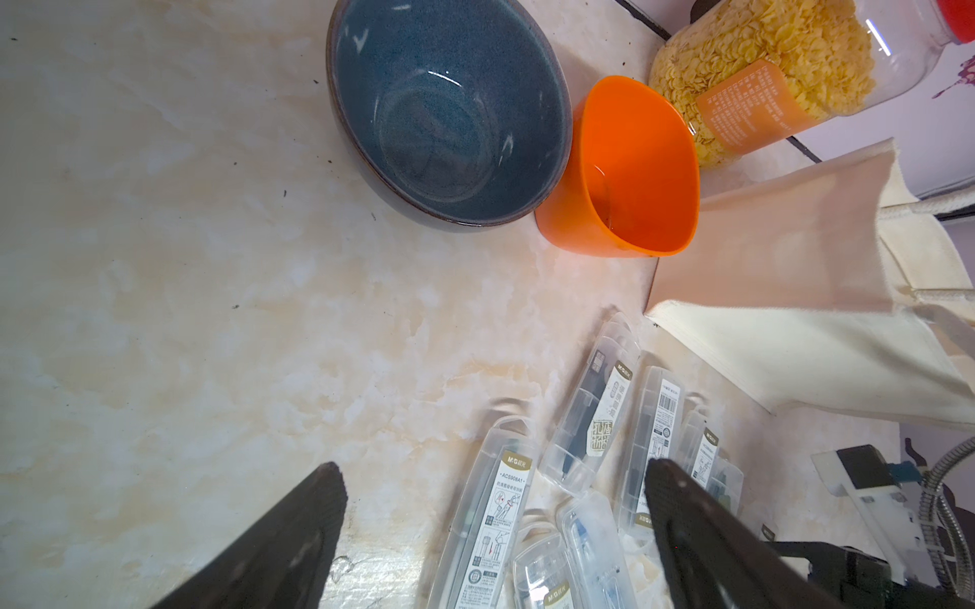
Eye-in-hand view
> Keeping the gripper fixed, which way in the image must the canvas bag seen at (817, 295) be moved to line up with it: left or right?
left
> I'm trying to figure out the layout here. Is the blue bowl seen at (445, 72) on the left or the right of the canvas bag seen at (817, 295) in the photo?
left
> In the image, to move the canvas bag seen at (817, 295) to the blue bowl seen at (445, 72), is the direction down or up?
up
